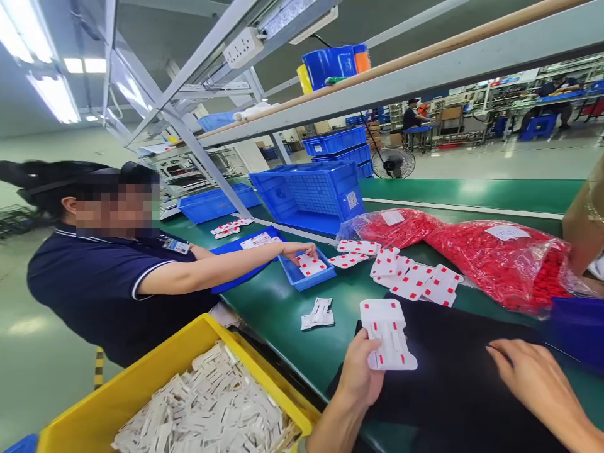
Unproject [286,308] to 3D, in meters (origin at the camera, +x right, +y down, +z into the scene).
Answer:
(-0.041, 0.298, 0.550)

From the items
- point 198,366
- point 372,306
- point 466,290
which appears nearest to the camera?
point 372,306

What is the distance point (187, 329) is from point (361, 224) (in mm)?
658

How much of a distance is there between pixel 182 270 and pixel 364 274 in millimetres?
454

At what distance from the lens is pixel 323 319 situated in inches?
18.32

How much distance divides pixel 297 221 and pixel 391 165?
36.98 inches

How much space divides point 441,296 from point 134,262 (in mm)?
702

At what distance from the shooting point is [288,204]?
3.567ft

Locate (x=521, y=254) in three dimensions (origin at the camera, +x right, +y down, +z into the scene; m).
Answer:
(0.451, 0.076, 0.339)

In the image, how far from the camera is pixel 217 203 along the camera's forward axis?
1352 millimetres

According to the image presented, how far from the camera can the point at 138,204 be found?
0.682m

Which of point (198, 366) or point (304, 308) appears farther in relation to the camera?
point (198, 366)

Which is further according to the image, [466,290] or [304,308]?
[304,308]

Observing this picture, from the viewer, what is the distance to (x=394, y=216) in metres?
0.637

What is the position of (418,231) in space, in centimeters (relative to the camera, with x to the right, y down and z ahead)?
(38.4, 2.1, 59.8)

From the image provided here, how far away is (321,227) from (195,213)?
2.977 feet

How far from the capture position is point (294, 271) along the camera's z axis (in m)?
0.644

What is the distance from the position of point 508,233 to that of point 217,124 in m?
1.062

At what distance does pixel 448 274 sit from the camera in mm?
437

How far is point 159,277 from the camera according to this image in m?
0.483

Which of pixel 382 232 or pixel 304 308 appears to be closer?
pixel 304 308

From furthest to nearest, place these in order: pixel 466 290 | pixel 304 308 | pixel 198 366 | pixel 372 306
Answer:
1. pixel 198 366
2. pixel 304 308
3. pixel 466 290
4. pixel 372 306

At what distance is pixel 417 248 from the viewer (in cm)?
61.8
